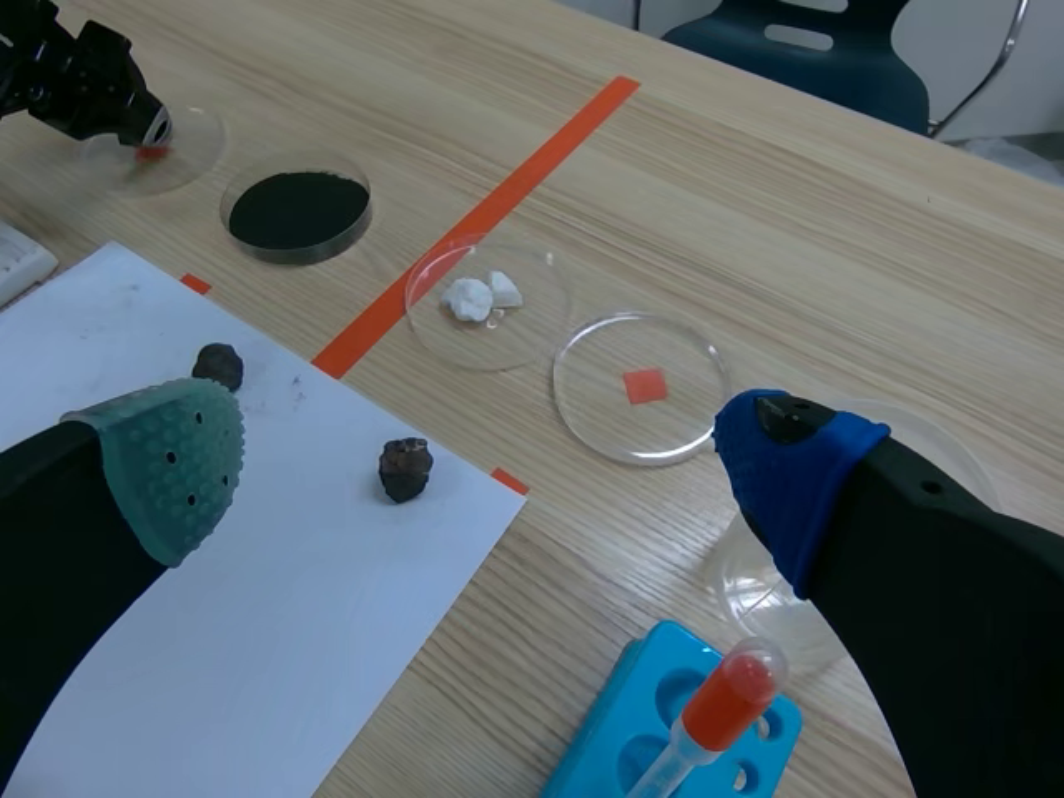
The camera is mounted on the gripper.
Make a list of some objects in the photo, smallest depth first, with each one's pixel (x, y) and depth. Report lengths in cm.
- plastic dropper: [747, 680]; 14.3 cm
- white paper sheet: [250, 665]; 26.4 cm
- clear petri dish: [755, 597]; 28.1 cm
- dark brown rock: [404, 464]; 29.2 cm
- dark brown rock: [220, 363]; 32.2 cm
- clear petri dish: [649, 389]; 33.5 cm
- white chalk piece: [467, 298]; 35.1 cm
- clear petri dish: [507, 339]; 35.2 cm
- white chalk piece: [506, 295]; 35.8 cm
- white plastic device: [24, 261]; 36.2 cm
- clear petri dish: [306, 208]; 39.9 cm
- clear petri dish: [198, 140]; 44.4 cm
- dark blue chair: [862, 72]; 85.9 cm

